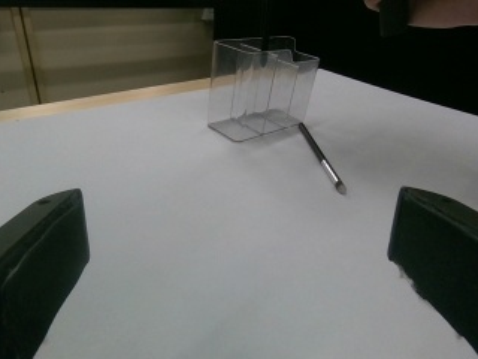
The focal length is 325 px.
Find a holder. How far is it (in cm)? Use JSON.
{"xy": [262, 84], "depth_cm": 34.5}
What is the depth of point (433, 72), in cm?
79.5
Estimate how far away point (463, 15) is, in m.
0.303
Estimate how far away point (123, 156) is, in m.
0.326
